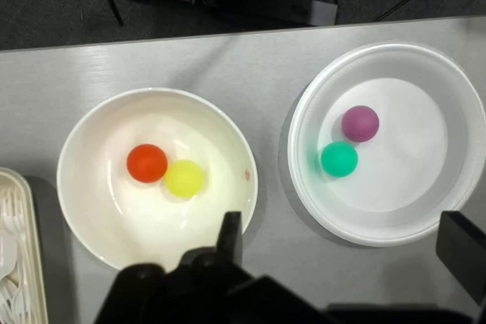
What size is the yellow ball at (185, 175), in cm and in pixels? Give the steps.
Real size ≈ 3.9 cm
Edges: (175, 196), (193, 161)
Size in the image = √((193 - 175)² + (196 - 161)²) = 39 px
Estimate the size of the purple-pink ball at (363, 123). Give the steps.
Real size ≈ 3.9 cm
Edges: (341, 123), (379, 123)
Size in the image = 379 - 341 = 38 px
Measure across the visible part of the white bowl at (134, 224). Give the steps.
Real size ≈ 17.6 cm
Edges: (68, 223), (239, 130)
Size in the image = √((239 - 68)² + (223 - 130)²) = 195 px
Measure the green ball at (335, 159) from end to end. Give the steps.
Real size ≈ 3.9 cm
Edges: (320, 159), (357, 159)
Size in the image = 357 - 320 = 37 px
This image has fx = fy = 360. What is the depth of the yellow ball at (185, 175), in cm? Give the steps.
Distance from the camera = focal length · real size / size in the image = 360 · 3.9 / 39 = 36.0 cm
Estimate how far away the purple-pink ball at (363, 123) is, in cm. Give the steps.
Distance from the camera = focal length · real size / size in the image = 360 · 3.9 / 38 = 36.9 cm
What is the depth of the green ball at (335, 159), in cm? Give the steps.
Distance from the camera = focal length · real size / size in the image = 360 · 3.9 / 37 = 37.9 cm
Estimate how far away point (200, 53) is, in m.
0.39
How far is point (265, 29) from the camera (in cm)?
113.9
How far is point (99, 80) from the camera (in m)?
0.38
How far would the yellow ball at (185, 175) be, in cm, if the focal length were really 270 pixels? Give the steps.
Distance from the camera = focal length · real size / size in the image = 270 · 3.9 / 39 = 27.0 cm
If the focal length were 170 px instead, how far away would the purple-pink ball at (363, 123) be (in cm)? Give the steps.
Distance from the camera = focal length · real size / size in the image = 170 · 3.9 / 38 = 17.4 cm
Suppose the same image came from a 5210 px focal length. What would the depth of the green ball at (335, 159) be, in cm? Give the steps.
Distance from the camera = focal length · real size / size in the image = 5210 · 3.9 / 37 = 549.2 cm
